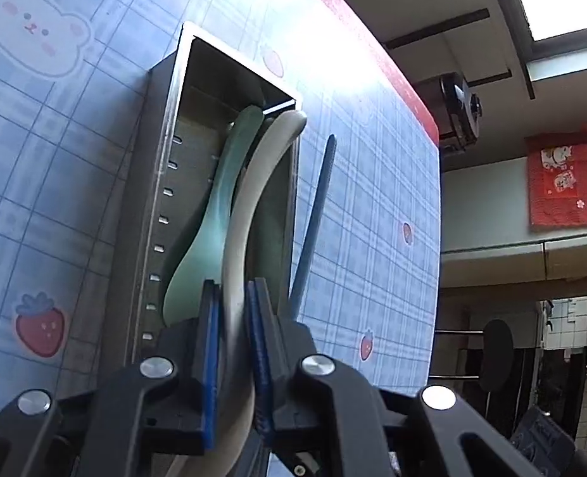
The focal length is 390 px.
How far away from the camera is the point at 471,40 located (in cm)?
122.9

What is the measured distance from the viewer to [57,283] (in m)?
0.157

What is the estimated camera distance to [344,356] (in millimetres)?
342

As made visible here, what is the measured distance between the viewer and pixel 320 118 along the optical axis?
0.339 metres

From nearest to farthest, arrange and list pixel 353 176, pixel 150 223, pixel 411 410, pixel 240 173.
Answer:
pixel 411 410 < pixel 150 223 < pixel 240 173 < pixel 353 176

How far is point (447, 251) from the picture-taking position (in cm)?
176.7

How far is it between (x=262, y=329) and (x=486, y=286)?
7.468 feet

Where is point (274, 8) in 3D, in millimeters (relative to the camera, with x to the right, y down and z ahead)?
(-11, -202, 303)

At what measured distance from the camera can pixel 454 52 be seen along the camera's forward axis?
1302mm

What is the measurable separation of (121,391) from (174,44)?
217 mm

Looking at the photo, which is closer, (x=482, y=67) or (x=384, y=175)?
(x=384, y=175)

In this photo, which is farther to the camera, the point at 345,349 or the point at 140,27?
the point at 345,349

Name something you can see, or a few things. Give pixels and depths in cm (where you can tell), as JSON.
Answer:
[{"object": "beige spoon", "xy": [263, 170], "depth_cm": 13.2}, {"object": "blue chopstick", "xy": [313, 222]}, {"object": "tray", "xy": [162, 144], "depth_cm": 16.2}, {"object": "green spoon", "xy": [205, 247], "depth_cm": 20.6}]

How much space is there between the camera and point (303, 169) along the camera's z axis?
0.312 m

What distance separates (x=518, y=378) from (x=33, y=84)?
12.147ft

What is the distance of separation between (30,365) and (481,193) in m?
1.919

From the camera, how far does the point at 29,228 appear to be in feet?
0.483

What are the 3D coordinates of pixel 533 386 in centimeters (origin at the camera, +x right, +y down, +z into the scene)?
(212.4, 131.1, 275.2)
